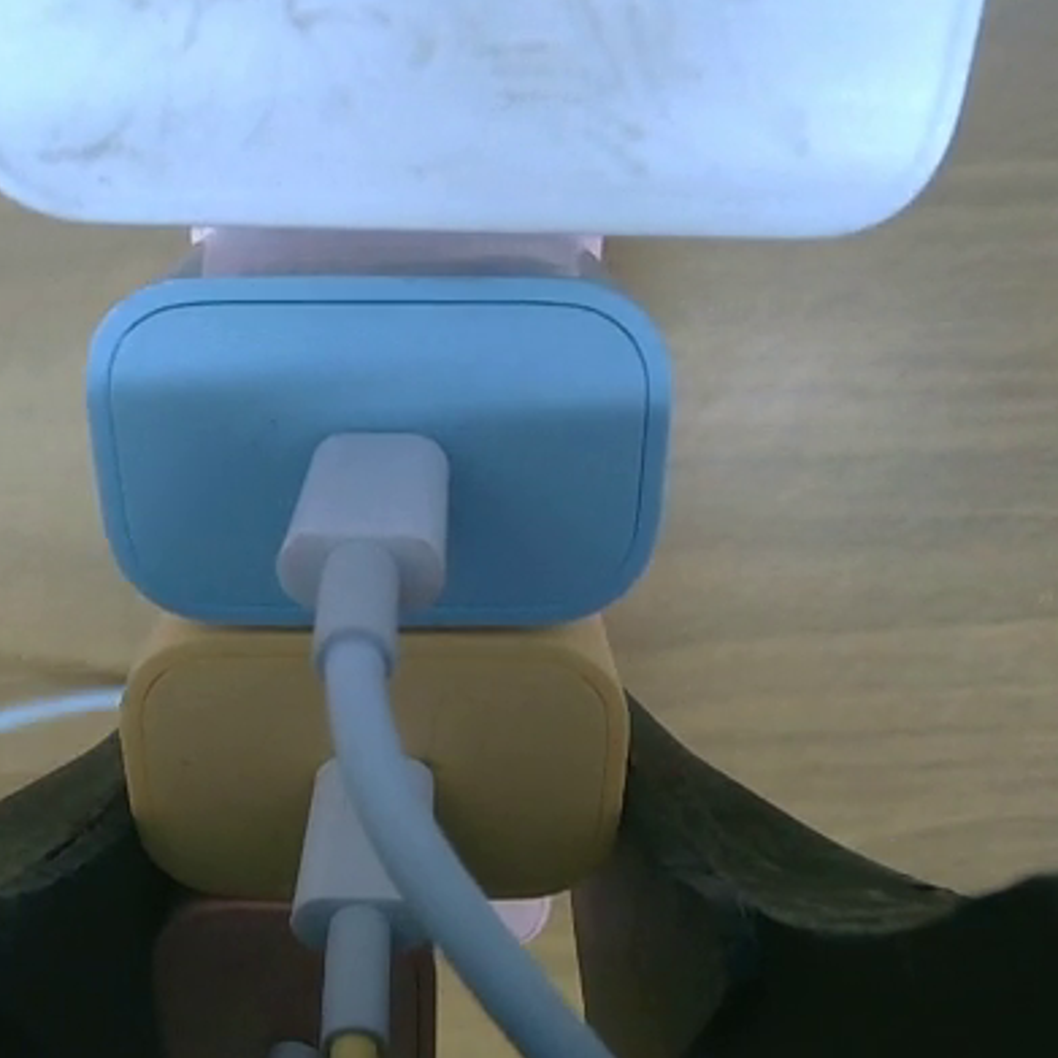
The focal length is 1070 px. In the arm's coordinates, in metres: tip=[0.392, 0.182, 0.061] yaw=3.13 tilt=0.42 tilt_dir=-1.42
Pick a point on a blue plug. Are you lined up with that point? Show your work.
Blue plug: pixel (382, 469)
Going straight down, the gripper lands at: (400, 684)
Error right in the image ≈ 0.005 m
Error up in the image ≈ 0.052 m
Image right, in the arm's axes = (cos(yaw), sin(yaw)) = (cos(3.13), sin(3.13)) = (-1.000, 0.012)
Image up, in the arm's axes = (-sin(yaw), cos(yaw)) = (-0.012, -1.000)
Move = error right × image right + error up × image up = 0.005 × (-1.000, 0.012) + 0.052 × (-0.012, -1.000) = (-0.006, -0.052) m
Goal = tip + move = (0.392, 0.182) + (-0.006, -0.052) = (0.386, 0.130) m
Length of the move = √((-0.006)² + (-0.052)²) = 0.052 m
Lined up (within 0.02 m)? 0.052 ≥ 0.02, so no
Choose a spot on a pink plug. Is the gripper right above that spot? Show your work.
Pink plug: pixel (220, 1029)
Going straight down, the gripper lands at: (400, 684)
Error right in the image ≈ -0.012 m
Error up in the image ≈ -0.003 m
Image right, in the arm's axes = (cos(yaw), sin(yaw)) = (cos(3.13), sin(3.13)) = (-1.000, 0.012)
Image up, in the arm's axes = (-sin(yaw), cos(yaw)) = (-0.012, -1.000)
Move = error right × image right + error up × image up = -0.012 × (-1.000, 0.012) + (-0.003) × (-0.012, -1.000) = (0.012, 0.003) m
Goal = tip + move = (0.392, 0.182) + (0.012, 0.003) = (0.404, 0.185) m
Length of the move = √(0.012² + 0.003²) = 0.012 m
Lined up (within 0.02 m)? 0.012 < 0.02, so yes
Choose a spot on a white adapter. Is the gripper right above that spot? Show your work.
White adapter: pixel (461, 52)
Going straight down, the gripper lands at: (400, 684)
Error right in the image ≈ 0.011 m
Error up in the image ≈ 0.081 m
Image right, in the arm's axes = (cos(yaw), sin(yaw)) = (cos(3.13), sin(3.13)) = (-1.000, 0.012)
Image up, in the arm's axes = (-sin(yaw), cos(yaw)) = (-0.012, -1.000)
Move = error right × image right + error up × image up = 0.011 × (-1.000, 0.012) + 0.081 × (-0.012, -1.000) = (-0.012, -0.081) m
Goal = tip + move = (0.392, 0.182) + (-0.012, -0.081) = (0.380, 0.101) m
Length of the move = √((-0.012)² + (-0.081)²) = 0.082 m
Lined up (within 0.02 m)? 0.082 ≥ 0.02, so no
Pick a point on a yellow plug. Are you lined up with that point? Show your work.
Yellow plug: pixel (220, 796)
Going straight down, the gripper lands at: (400, 684)
Error right in the image ≈ -0.010 m
Error up in the image ≈ 0.021 m (measured parallel to the ground, though from here the point appears below the landing spot)
Image right, in the arm's axes = (cos(yaw), sin(yaw)) = (cos(3.13), sin(3.13)) = (-1.000, 0.012)
Image up, in the arm's axes = (-sin(yaw), cos(yaw)) = (-0.012, -1.000)
Move = error right × image right + error up × image up = -0.010 × (-1.000, 0.012) + 0.021 × (-0.012, -1.000) = (0.010, -0.021) m
Goal = tip + move = (0.392, 0.182) + (0.010, -0.021) = (0.402, 0.161) m
Length of the move = √(0.010² + (-0.021)²) = 0.023 m
Lined up (within 0.02 m)? 0.023 ≥ 0.02, so no
